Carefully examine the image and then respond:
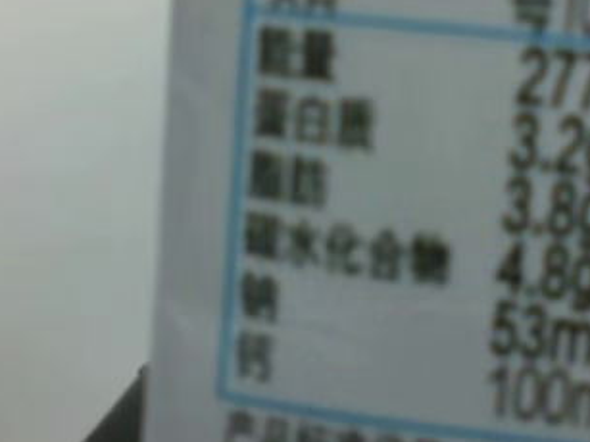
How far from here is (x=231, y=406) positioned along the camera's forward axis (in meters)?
0.072

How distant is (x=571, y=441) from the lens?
68mm

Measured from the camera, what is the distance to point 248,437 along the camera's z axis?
7.2 cm

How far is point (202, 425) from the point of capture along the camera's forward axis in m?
0.072

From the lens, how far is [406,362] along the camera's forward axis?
0.069m
